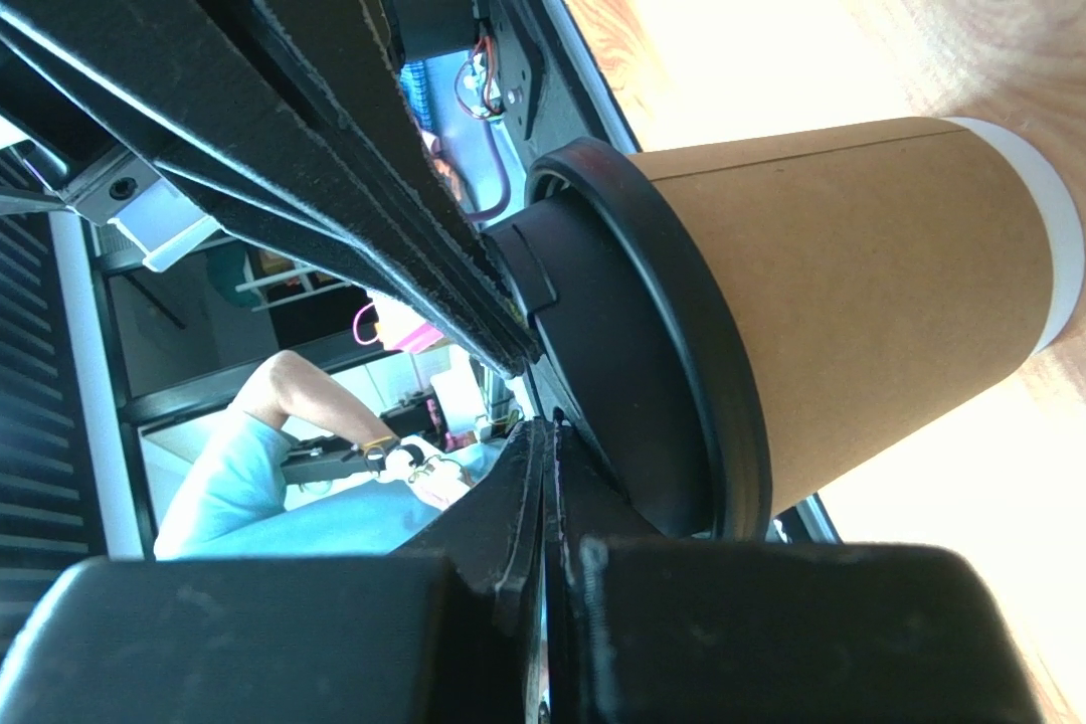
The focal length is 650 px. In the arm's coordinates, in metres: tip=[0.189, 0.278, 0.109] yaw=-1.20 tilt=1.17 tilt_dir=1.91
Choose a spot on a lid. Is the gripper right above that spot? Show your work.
Lid: at (653, 362)
Going straight down, the gripper lands at: (906, 303)
Gap right in the image ≈ 0.026 m (measured parallel to the ground, though from here the point appears left of the landing spot)
Gap up in the image ≈ 0.049 m (measured parallel to the ground, though from here the point appears below the landing spot)
Image right, in the arm's axes = (cos(yaw), sin(yaw)) = (cos(-1.20), sin(-1.20)) = (0.362, -0.932)
Image up, in the arm's axes = (-sin(yaw), cos(yaw)) = (0.932, 0.362)
Move = gap right * image right + gap up * image up = 0.026 * (0.362, -0.932) + 0.049 * (0.932, 0.362) = (0.055, -0.006) m
Goal = tip + move = (0.189, 0.278) + (0.055, -0.006) = (0.244, 0.272) m
Distance to move = sqrt(0.055^2 + (-0.006)^2) = 0.055 m
Lined up (within 0.02 m)? 0.055 >= 0.02, so no
